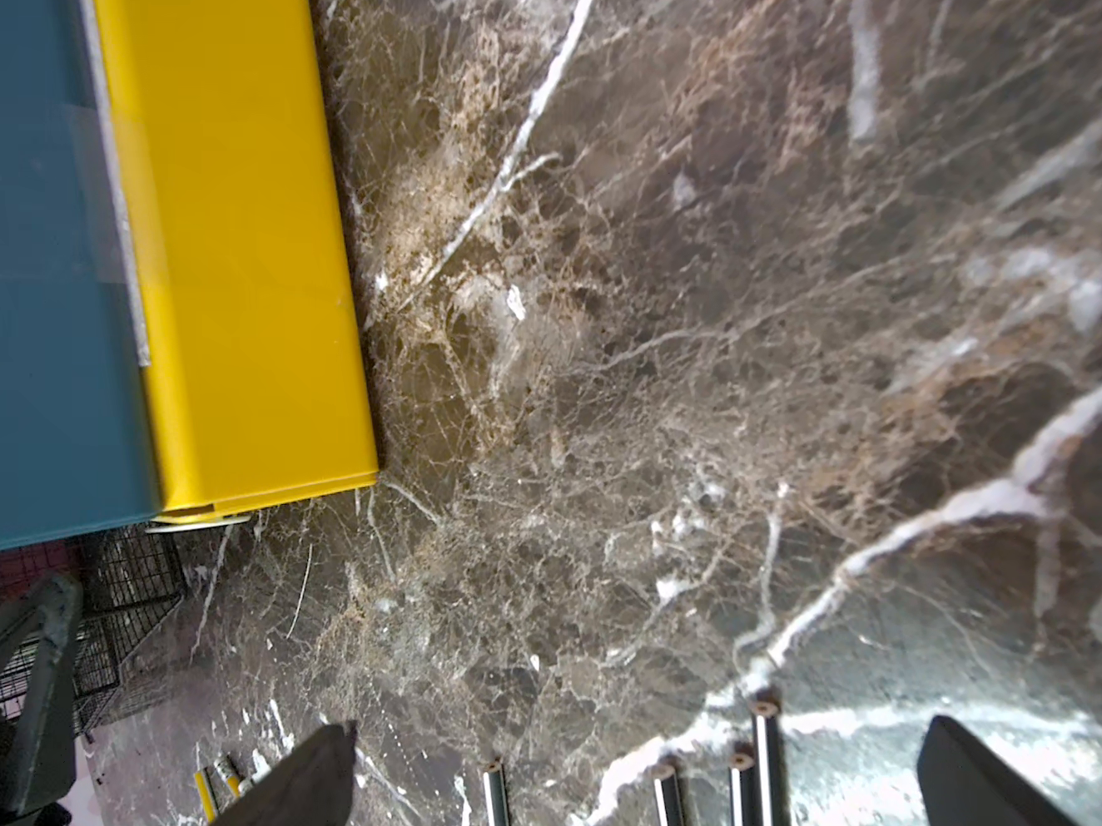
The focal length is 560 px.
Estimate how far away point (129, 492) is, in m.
0.16
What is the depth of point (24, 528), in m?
0.14
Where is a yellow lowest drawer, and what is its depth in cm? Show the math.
Position in the image: (201, 5)
Endpoints: (129, 231), (336, 200)
Apparent size = √((336 − 129)² + (231 − 200)²) = 209 px
Real size ≈ 7.0 cm
Depth = focal length × real size ÷ apparent size = 560 × 7.0 ÷ 209 = 18.8 cm
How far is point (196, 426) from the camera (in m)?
0.17
